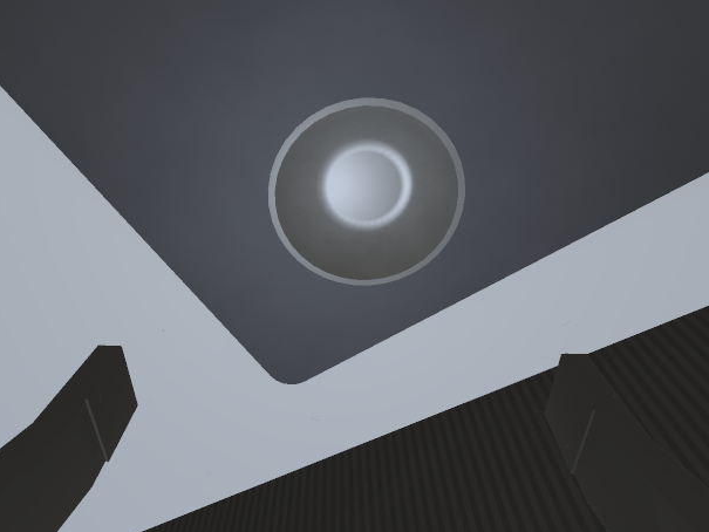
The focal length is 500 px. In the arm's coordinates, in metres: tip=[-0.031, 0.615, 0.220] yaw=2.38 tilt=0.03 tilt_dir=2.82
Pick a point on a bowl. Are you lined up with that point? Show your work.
Bowl: pixel (366, 191)
Spot straight below the gripper: (337, 187)
Error right in the image ≈ 0.014 m
Error up in the image ≈ -0.002 m
Image right, in the arm's axes = (cos(yaw), sin(yaw)) = (cos(2.38), sin(2.38)) = (-0.724, 0.690)
Image up, in the arm's axes = (-sin(yaw), cos(yaw)) = (-0.690, -0.724)
Move = error right · image right + error up · image up = 0.014 · (-0.724, 0.690) + (-0.002) · (-0.690, -0.724) = (-0.009, 0.011) m
New position = tip + move = (-0.031, 0.615) + (-0.009, 0.011) = (-0.040, 0.626) m
Length of the move = √((-0.009)² + 0.011²) = 0.014 m
Lined up (within 0.02 m)? 0.014 < 0.02, so yes
